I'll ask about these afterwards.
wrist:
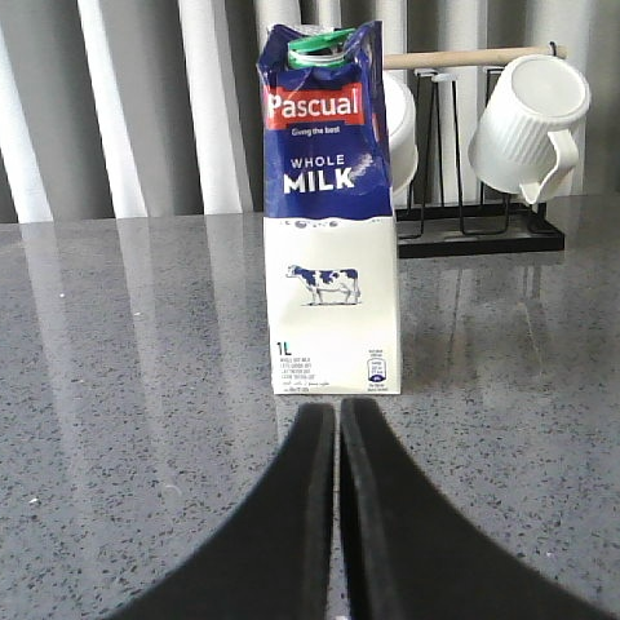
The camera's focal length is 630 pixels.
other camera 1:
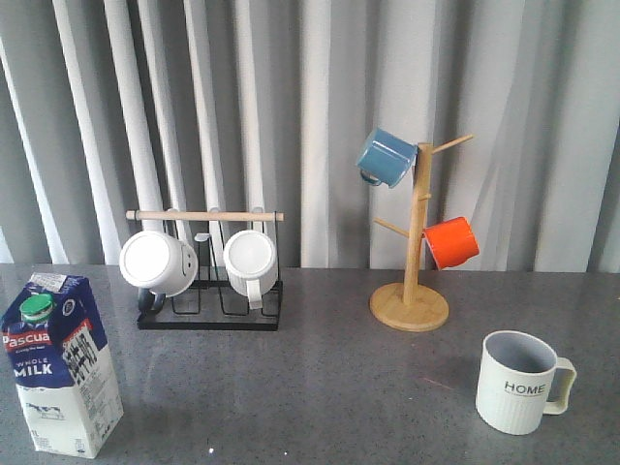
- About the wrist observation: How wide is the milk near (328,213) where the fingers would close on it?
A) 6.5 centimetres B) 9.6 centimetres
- A) 6.5 centimetres
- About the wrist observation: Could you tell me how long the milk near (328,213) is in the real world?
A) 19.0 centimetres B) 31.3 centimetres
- A) 19.0 centimetres
